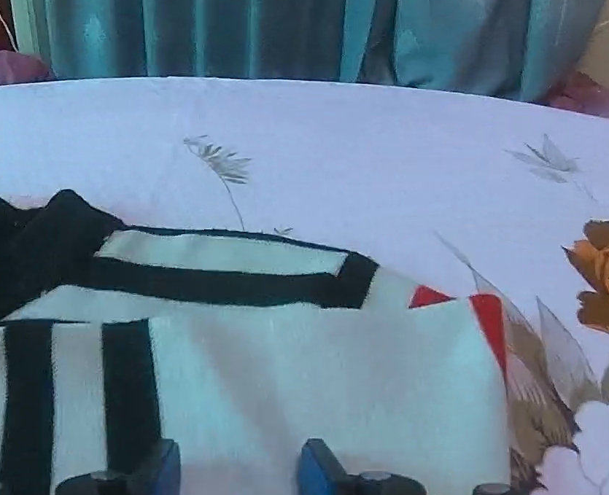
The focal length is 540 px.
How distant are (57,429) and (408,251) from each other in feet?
0.579

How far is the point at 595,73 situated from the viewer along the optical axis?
1323 millimetres

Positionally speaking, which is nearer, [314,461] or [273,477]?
[314,461]

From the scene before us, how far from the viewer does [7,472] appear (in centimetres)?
14.1

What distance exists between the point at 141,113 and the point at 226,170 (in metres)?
0.108

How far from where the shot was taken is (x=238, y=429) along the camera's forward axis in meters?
0.159

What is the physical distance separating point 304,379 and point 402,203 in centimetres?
14.5

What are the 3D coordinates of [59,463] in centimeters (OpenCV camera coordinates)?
(-7.5, 6.5, 14.6)

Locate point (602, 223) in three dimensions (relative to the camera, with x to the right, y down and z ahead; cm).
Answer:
(18.3, -2.1, 29.9)

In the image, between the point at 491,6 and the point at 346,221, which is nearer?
the point at 346,221

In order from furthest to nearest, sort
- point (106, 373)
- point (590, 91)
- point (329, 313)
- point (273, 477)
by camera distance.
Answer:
point (590, 91) > point (329, 313) > point (106, 373) > point (273, 477)

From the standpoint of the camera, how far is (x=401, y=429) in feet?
0.539

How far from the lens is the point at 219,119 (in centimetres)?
36.4

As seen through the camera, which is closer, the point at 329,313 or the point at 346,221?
the point at 329,313

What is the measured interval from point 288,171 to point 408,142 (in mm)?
91

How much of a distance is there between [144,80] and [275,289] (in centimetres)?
28.4

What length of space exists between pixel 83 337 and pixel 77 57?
1430 millimetres

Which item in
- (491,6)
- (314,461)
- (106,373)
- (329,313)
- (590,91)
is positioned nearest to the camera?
(314,461)

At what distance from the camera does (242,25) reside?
1.324 metres

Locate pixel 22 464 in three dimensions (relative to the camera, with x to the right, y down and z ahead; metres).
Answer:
(-0.088, 0.066, 0.143)

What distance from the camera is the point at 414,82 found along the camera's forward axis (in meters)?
1.307

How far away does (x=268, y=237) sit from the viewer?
0.246 metres

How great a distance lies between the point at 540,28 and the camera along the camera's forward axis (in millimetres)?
1174
